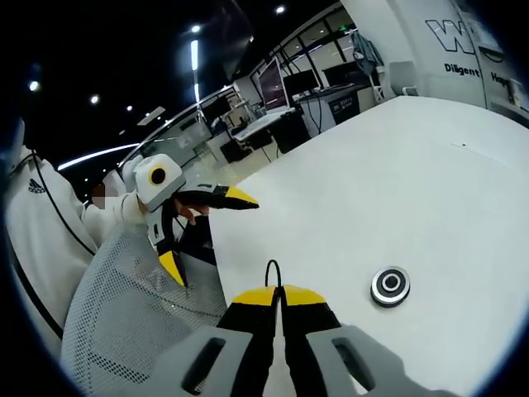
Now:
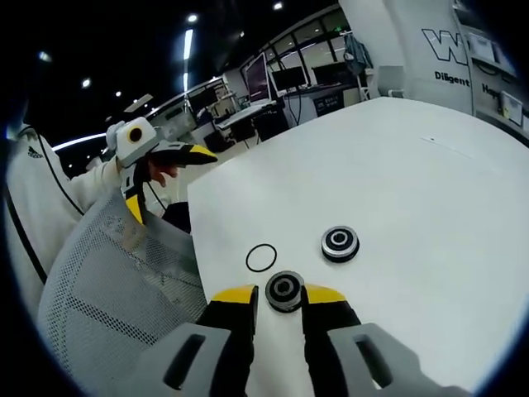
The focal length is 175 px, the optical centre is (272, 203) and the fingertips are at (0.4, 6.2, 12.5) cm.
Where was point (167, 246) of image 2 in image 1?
[192, 281]
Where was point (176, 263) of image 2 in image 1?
[202, 297]
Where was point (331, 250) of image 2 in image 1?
[383, 296]
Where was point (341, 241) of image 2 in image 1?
[394, 285]
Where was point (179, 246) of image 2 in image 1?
[205, 279]
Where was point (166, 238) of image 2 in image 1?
[192, 274]
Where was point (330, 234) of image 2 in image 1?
[381, 277]
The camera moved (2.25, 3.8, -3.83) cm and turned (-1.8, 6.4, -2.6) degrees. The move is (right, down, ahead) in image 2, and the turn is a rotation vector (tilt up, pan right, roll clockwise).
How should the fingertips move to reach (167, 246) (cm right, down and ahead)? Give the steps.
Match in image 1: (192, 281)
Lens distortion: too large to triangulate
Depth ≈ 25.6 cm
Right of the camera ≈ -18.1 cm
Down from the camera ≈ 7.4 cm
Offset = (right, down, depth) - fingertips = (-18.1, 7.4, 25.6) - (0.4, 6.2, 12.5) = (-18.5, 1.2, 13.1) cm
If I closed now, would that point be between the fingertips? no
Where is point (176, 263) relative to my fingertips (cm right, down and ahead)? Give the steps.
Match in image 1: (202, 297)
Lens distortion: too large to triangulate
Depth ≈ 24.4 cm
Right of the camera ≈ -15.7 cm
Down from the camera ≈ 9.9 cm
Offset = (right, down, depth) - fingertips = (-15.7, 9.9, 24.4) - (0.4, 6.2, 12.5) = (-16.1, 3.7, 11.9) cm
If I closed now, would that point be between the fingertips? no
